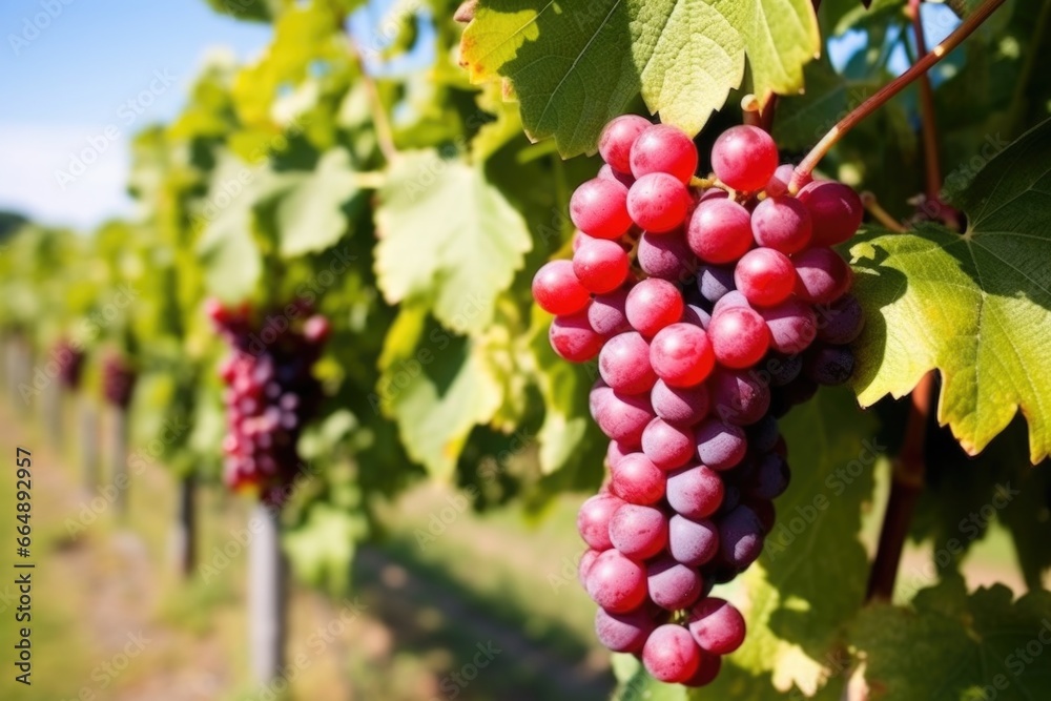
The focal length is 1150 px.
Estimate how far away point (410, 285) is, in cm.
57.8
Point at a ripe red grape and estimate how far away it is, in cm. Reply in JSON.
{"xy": [663, 152], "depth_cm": 34.2}
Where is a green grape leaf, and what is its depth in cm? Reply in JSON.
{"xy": [446, 240], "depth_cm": 57.9}
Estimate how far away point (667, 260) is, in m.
0.353
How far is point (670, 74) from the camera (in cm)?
35.8
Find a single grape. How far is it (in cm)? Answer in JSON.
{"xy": [744, 158], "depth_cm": 33.6}
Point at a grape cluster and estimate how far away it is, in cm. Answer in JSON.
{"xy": [693, 368], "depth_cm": 34.1}
